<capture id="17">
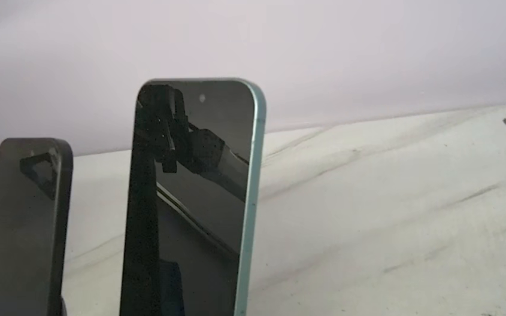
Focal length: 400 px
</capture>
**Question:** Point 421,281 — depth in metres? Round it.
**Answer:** 0.28 m.

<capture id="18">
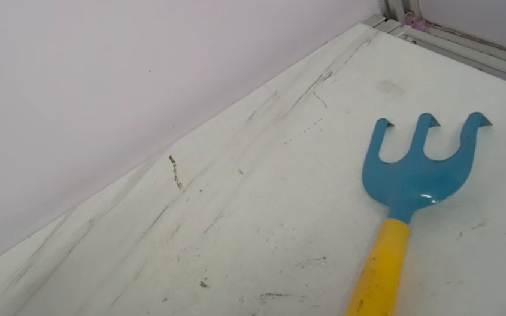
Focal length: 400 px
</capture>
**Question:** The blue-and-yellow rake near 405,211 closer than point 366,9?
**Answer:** Yes.

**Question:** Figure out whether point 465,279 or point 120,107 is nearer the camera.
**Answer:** Point 465,279.

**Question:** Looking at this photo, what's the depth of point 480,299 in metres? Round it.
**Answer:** 0.25 m.

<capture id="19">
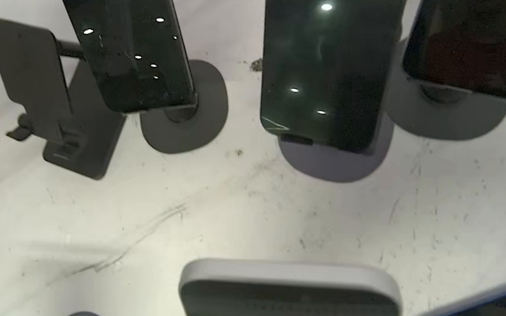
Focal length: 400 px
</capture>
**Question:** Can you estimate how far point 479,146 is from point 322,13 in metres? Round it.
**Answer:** 0.16 m.

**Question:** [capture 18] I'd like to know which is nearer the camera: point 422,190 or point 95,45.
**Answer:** Point 422,190.

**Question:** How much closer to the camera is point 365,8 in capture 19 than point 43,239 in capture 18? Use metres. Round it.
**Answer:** 0.25 m.

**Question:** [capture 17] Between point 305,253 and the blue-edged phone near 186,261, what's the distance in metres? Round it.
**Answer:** 0.16 m.

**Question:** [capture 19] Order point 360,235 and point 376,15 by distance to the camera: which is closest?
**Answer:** Point 376,15.

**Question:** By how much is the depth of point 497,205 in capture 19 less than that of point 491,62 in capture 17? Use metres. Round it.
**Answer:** 0.12 m.

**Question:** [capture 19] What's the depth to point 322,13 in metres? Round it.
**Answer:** 0.23 m.

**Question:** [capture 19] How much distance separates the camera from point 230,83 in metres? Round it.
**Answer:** 0.36 m.

